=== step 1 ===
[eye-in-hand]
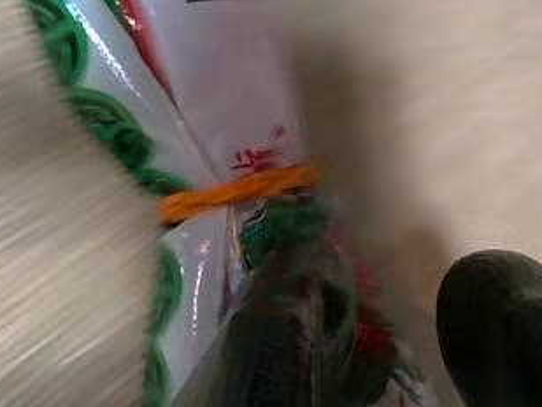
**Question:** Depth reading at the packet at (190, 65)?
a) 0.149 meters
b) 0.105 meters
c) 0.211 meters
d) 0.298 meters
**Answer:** b

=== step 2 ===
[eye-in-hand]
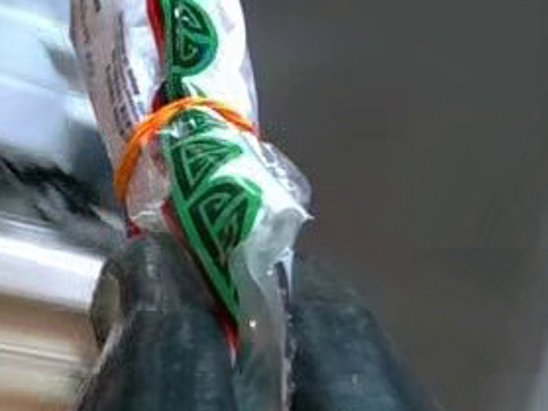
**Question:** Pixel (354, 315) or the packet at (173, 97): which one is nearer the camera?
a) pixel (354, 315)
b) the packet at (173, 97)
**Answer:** a

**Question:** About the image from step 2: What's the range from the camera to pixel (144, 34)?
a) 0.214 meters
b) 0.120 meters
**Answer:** b

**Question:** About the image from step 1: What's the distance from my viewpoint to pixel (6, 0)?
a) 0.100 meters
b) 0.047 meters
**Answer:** a

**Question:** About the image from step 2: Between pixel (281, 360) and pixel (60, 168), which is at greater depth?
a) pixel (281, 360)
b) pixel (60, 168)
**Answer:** b

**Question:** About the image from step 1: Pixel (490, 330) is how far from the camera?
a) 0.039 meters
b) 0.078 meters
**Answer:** b

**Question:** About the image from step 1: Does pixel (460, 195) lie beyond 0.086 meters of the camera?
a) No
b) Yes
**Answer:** b

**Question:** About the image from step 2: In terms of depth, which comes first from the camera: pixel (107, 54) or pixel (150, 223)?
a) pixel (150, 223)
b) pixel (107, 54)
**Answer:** a

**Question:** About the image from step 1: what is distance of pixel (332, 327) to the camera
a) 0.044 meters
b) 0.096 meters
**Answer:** b

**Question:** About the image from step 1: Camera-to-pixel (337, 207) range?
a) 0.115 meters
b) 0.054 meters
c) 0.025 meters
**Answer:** a

